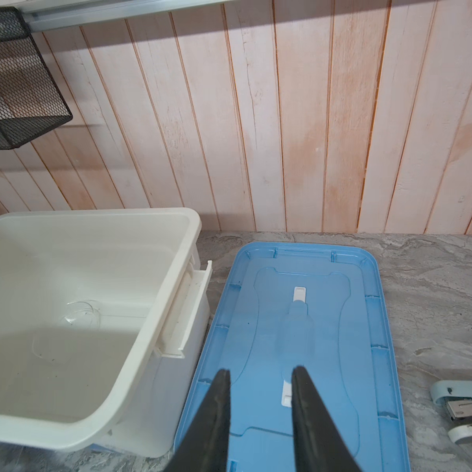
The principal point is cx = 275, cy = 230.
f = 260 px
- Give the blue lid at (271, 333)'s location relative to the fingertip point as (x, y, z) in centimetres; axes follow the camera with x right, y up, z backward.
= (1.8, -8.7, -28.5)
